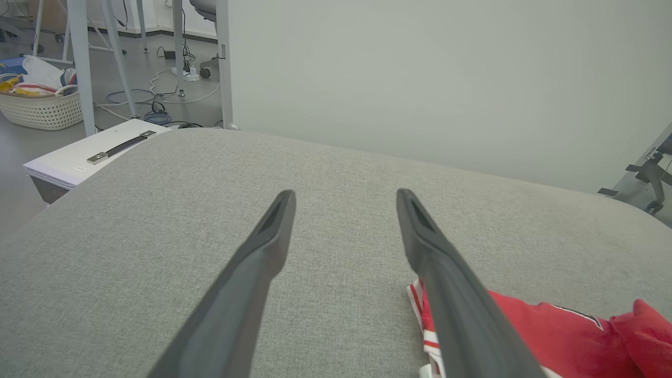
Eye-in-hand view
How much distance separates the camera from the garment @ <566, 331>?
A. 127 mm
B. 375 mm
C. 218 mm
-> C
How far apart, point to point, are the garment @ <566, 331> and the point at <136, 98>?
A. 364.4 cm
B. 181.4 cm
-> B
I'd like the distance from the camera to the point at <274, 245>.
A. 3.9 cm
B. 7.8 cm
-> B
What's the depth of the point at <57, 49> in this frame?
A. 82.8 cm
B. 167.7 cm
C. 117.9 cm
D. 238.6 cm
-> B
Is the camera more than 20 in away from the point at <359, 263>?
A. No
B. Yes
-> A
